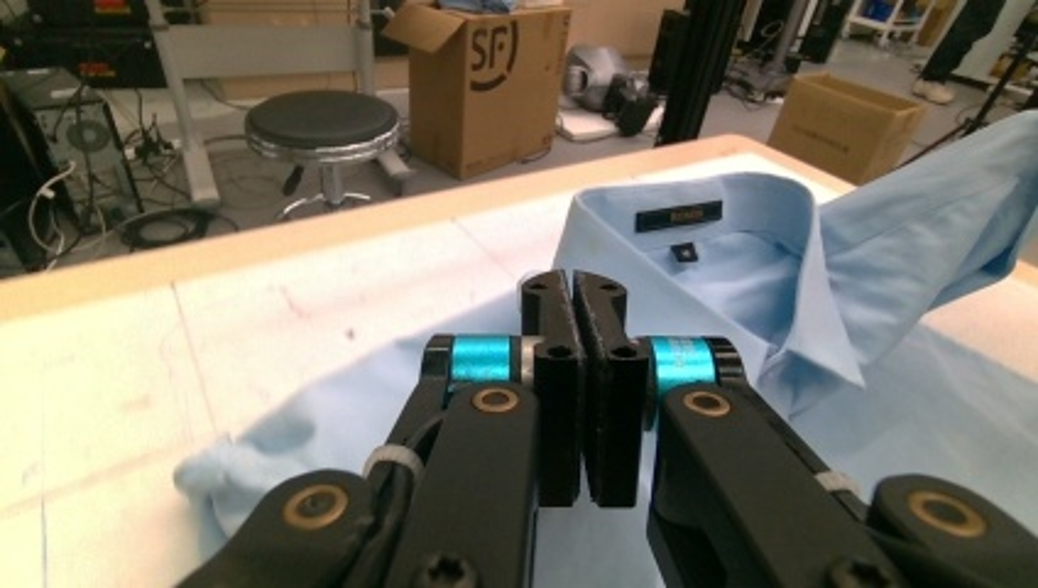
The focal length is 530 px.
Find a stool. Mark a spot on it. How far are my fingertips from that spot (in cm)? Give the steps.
Where the fingertips would meet: at (565, 329), depth ≈ 11.4 cm
Stool: at (326, 128), depth ≈ 108.9 cm
Ahead = object depth − fingertip depth = 108.9 − 11.4 = 97.5 cm
Right of the fingertips ≈ -40.6 cm
Down from the fingertips ≈ -34.7 cm
Straight-line distance = √(ahead² + right² + down²) = √(97.5² + (-40.6)² + (-34.7)²) = 111.2 cm
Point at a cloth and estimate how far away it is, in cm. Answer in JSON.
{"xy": [892, 395], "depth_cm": 31.3}
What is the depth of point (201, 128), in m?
2.003
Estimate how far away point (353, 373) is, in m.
0.276
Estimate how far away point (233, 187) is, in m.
1.687
